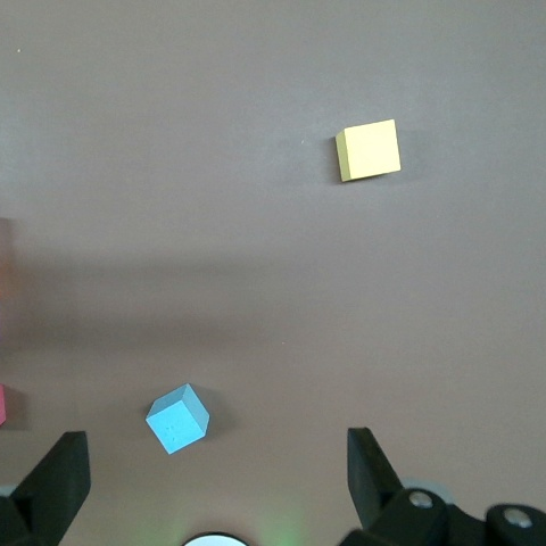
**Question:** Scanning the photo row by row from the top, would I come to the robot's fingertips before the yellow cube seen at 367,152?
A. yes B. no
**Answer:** B

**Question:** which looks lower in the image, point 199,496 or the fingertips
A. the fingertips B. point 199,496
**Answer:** B

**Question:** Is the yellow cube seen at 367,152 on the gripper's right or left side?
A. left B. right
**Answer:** B

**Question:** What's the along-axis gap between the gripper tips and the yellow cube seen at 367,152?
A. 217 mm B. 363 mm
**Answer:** B

